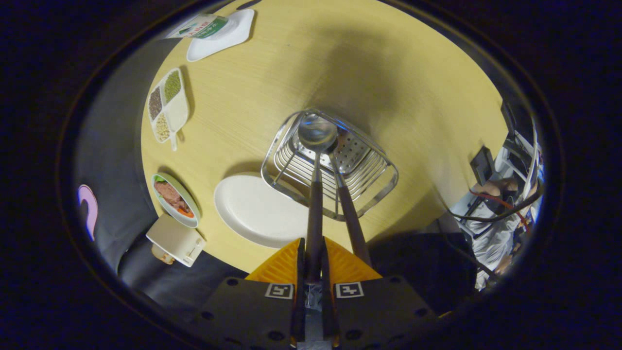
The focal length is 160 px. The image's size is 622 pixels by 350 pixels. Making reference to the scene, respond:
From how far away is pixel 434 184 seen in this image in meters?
0.220

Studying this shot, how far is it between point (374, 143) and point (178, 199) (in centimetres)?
46.0

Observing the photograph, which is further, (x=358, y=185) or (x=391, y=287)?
(x=358, y=185)

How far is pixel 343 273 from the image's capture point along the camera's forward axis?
0.083 m

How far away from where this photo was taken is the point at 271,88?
0.181 meters

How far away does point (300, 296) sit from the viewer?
2.43 inches

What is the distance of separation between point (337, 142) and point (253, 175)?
0.460 ft

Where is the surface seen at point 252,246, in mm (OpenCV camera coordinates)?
(-179, 213, 398)

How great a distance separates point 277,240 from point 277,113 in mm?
288

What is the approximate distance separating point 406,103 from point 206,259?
97.9cm

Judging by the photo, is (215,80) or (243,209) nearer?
(215,80)

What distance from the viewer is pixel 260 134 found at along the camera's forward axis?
0.221 meters

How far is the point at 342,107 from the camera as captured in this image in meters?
0.186

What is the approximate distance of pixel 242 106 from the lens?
198mm

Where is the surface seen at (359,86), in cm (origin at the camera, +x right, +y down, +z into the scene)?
(5.8, -14.1, 16.6)

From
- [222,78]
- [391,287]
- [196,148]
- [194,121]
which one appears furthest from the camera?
[196,148]

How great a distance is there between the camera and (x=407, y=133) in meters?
0.187

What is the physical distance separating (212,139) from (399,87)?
0.310 metres

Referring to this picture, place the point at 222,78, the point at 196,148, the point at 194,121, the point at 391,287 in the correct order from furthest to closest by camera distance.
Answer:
1. the point at 196,148
2. the point at 194,121
3. the point at 222,78
4. the point at 391,287

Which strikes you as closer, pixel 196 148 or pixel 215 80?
pixel 215 80

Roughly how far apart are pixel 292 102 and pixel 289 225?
256mm

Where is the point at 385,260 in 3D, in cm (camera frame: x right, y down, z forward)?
(15.3, 19.7, 27.9)

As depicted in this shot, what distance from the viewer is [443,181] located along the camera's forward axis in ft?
0.699
